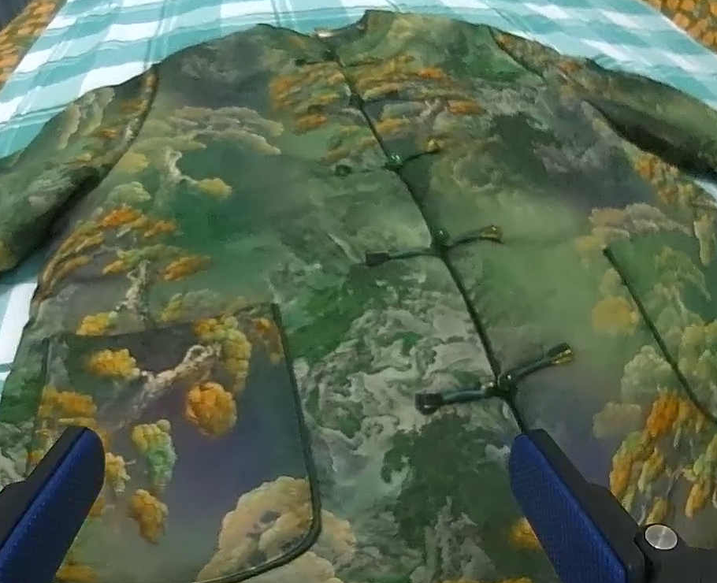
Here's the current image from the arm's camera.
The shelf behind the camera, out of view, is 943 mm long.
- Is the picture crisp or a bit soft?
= A bit soft.
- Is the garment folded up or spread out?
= It is spread out flat.
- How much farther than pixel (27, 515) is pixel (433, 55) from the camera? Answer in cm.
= 38.9
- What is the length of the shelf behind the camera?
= The shelf behind the camera is 943 mm long.
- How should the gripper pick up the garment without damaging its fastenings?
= Grip the fabric gently, avoiding the fastenings.
